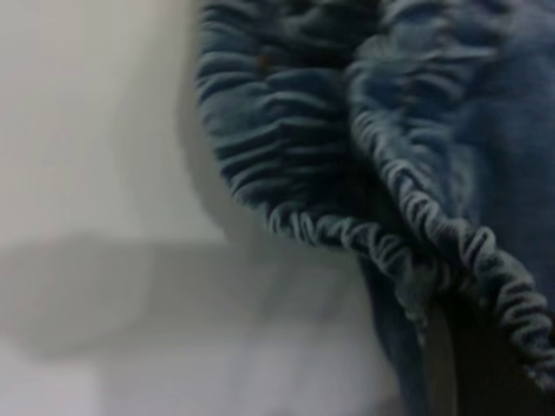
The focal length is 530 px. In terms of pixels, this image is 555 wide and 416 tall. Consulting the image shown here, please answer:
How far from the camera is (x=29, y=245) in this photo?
0.456 feet

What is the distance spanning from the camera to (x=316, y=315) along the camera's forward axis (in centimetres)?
16.1

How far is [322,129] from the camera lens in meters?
0.150

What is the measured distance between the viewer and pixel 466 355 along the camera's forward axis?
0.318 ft

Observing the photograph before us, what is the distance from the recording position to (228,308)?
15.2cm

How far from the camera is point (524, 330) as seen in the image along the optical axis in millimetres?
105

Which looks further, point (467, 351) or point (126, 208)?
point (126, 208)

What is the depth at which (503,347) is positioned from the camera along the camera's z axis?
101 mm

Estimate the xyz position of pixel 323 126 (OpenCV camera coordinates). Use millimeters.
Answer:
(11, -25, 150)

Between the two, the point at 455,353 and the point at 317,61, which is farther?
the point at 317,61

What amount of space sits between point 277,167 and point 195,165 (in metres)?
0.026

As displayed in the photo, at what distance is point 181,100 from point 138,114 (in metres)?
0.013

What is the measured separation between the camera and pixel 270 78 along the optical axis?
0.152 m

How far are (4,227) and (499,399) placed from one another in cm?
12.1

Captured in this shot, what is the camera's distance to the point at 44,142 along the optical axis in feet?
0.472

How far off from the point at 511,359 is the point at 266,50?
104 mm

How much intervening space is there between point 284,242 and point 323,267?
1.5 centimetres

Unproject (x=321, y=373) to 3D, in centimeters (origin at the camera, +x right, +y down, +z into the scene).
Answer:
(1.1, 4.7, 15.8)

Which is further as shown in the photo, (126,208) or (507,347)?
(126,208)

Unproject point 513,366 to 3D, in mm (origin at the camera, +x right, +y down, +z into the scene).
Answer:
(41, 27, 96)
